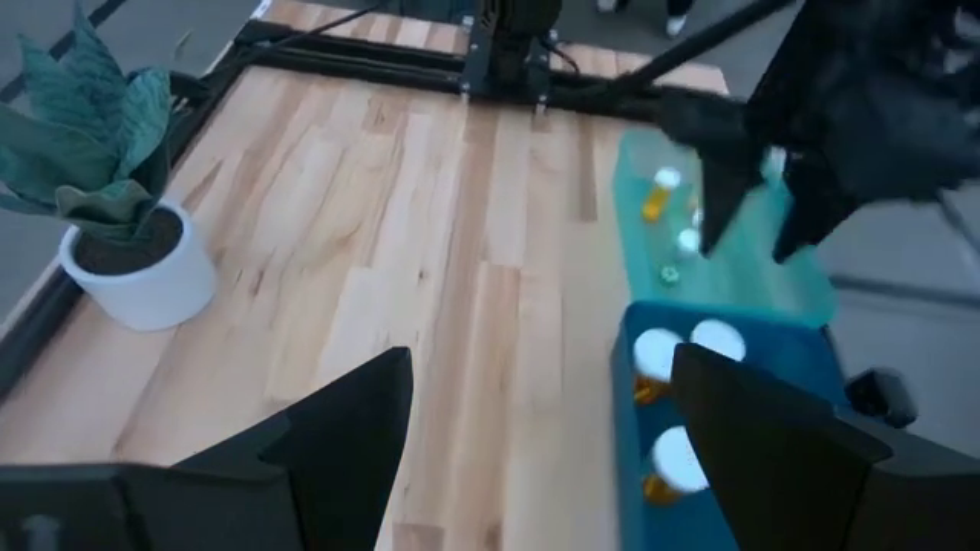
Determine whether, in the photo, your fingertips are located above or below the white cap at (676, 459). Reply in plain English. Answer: The fingertips appear above the white cap at (676, 459) in the photo.
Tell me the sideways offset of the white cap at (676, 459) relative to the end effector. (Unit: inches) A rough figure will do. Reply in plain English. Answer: The horizontal offset in the image from the tool tip to the white cap at (676, 459) is 5in to the right.
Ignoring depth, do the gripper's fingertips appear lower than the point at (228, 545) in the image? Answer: No.
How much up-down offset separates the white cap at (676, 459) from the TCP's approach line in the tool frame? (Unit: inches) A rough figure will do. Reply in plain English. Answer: In the wrist view, the vertical jog that puts the tool tip in line with the white cap at (676, 459) is 8in down.
